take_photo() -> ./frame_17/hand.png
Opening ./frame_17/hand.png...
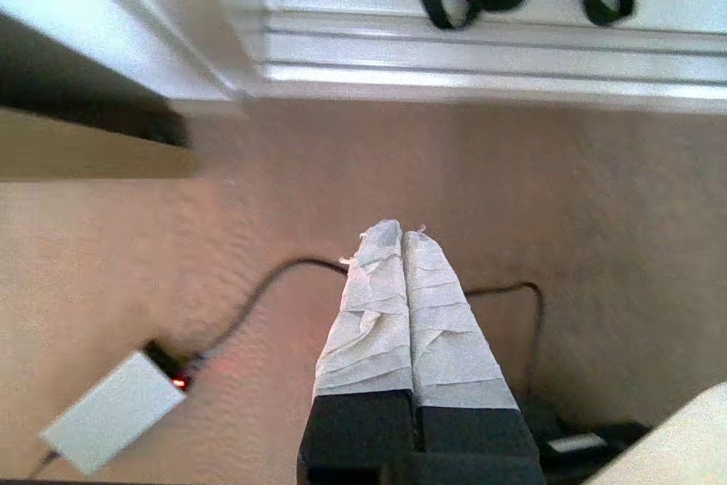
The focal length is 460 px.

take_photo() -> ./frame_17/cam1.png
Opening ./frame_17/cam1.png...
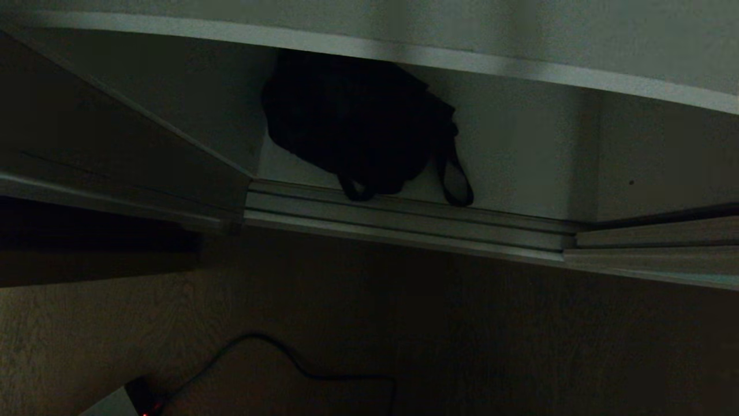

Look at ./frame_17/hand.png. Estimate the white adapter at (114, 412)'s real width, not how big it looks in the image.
10.5 centimetres

